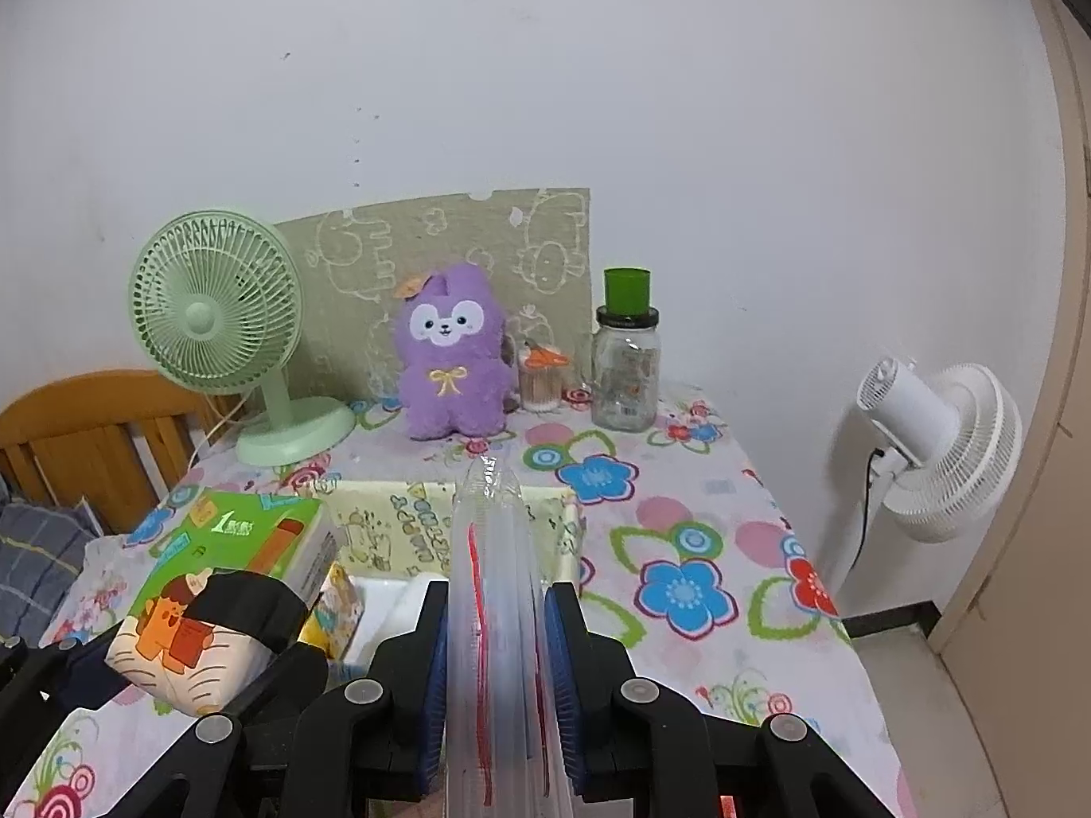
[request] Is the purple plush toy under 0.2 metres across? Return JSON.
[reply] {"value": true}
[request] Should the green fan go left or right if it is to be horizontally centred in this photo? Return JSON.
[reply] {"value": "right"}
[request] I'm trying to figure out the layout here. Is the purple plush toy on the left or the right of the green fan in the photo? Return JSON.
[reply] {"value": "right"}
